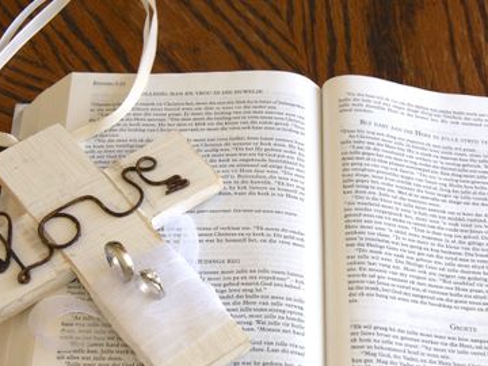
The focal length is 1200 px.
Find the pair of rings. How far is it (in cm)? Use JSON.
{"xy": [128, 270], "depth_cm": 51.6}
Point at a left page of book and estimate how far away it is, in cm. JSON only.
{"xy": [228, 240], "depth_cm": 55.6}
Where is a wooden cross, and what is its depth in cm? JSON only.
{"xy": [84, 259], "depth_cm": 52.7}
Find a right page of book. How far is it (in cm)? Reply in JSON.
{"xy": [469, 266], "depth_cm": 56.5}
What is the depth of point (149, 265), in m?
0.525
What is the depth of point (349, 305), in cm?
54.9
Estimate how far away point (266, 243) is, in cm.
55.4
